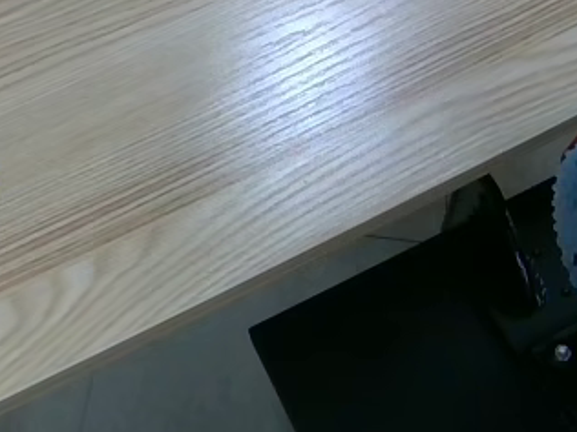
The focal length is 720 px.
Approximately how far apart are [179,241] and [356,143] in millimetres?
79

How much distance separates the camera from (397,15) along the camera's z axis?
30.6 centimetres

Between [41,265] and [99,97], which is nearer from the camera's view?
[41,265]

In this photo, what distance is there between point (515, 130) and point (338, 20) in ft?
0.280

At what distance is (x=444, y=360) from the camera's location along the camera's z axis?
0.486 m

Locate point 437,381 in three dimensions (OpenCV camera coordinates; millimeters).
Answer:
(93, 105, 482)

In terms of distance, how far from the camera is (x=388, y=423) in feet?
1.562

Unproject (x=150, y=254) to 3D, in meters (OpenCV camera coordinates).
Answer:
(-0.052, 0.014, 0.267)

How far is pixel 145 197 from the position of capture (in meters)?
0.275

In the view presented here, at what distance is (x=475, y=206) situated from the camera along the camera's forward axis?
1.670ft

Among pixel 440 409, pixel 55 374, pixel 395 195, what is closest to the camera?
pixel 55 374

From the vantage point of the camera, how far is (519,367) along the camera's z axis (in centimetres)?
47.9

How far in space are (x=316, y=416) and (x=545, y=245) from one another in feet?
0.619

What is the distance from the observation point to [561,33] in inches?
11.90

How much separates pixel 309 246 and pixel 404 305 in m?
0.247

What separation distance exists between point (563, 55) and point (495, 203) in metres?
0.196

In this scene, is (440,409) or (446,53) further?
(440,409)

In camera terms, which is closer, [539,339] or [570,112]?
[570,112]

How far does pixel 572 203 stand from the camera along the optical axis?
11.3cm

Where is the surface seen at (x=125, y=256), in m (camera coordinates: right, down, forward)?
(-0.061, 0.015, 0.266)

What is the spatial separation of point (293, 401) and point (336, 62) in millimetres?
265

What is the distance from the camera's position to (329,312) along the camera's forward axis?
0.499 m

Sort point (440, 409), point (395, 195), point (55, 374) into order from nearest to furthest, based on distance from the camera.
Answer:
point (55, 374), point (395, 195), point (440, 409)
